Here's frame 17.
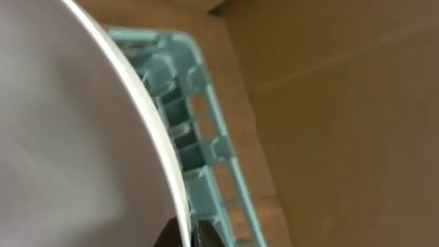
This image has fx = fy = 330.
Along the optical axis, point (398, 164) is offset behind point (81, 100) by 38 centimeters.
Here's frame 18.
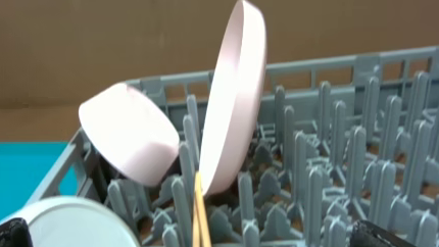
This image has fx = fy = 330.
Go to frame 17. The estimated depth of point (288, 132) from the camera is 57 centimeters.
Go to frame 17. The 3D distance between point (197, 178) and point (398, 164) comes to 29 centimeters.
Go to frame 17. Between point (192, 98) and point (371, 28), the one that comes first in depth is point (192, 98).
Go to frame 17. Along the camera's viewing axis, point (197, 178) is 39 centimeters out.
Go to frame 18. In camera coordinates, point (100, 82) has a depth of 65 centimeters.
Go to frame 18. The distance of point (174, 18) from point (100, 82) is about 21 centimeters.
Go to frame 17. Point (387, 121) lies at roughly 49 centimeters from the camera.
